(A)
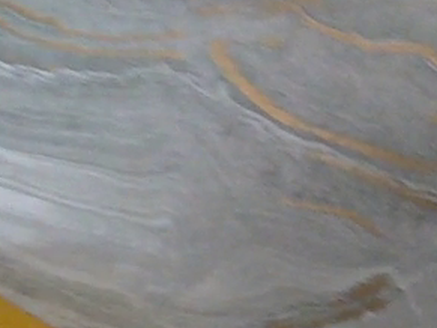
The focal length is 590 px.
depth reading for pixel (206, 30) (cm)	10.6
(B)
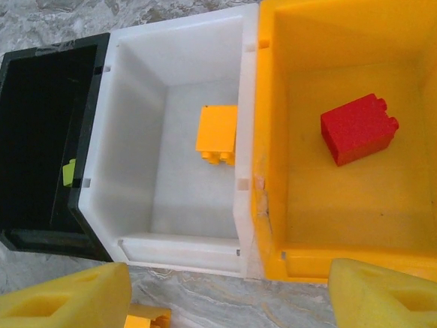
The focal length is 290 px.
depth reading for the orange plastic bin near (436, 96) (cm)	18.5
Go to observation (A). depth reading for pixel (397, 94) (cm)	9.5
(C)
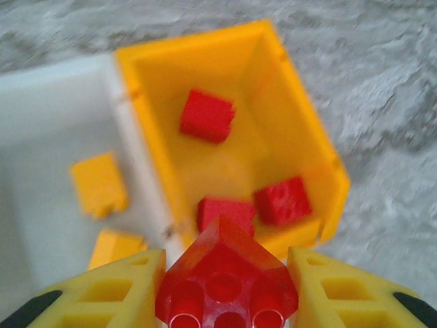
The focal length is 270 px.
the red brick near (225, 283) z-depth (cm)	7.1
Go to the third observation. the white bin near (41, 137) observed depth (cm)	22.0
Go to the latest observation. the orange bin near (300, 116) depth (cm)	19.7
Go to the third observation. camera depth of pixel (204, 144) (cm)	25.0
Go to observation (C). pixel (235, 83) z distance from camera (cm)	26.4
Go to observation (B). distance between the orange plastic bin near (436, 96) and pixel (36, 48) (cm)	31.7
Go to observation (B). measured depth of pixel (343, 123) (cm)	19.8
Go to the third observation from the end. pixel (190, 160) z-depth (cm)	10.7
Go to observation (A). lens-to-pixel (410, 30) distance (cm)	9.5
